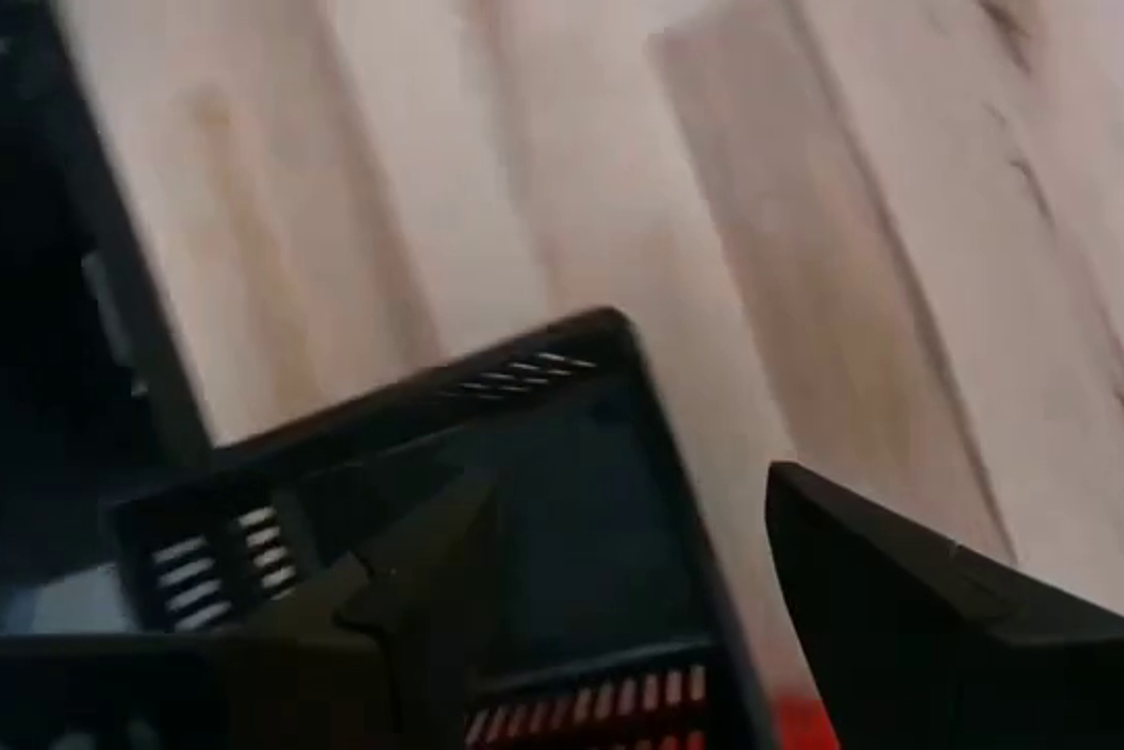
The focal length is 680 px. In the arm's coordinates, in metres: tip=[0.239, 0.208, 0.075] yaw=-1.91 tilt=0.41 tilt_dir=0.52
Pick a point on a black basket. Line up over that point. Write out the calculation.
Black basket: pixel (538, 413)
Spot straight below the gripper: (709, 414)
Error right in the image ≈ -0.049 m
Error up in the image ≈ -0.001 m
Image right, in the arm's axes = (cos(yaw), sin(yaw)) = (cos(-1.91), sin(-1.91)) = (-0.333, -0.943)
Image up, in the arm's axes = (-sin(yaw), cos(yaw)) = (0.943, -0.333)
Move = error right * image right + error up * image up = -0.049 * (-0.333, -0.943) + (-0.001) * (0.943, -0.333) = (0.015, 0.047) m
New position = tip + move = (0.239, 0.208) + (0.015, 0.047) = (0.254, 0.255) m
Length of the move = sqrt(0.015^2 + 0.047^2) = 0.049 m
Lined up already (within 0.02 m)? 0.049 >= 0.02, so no
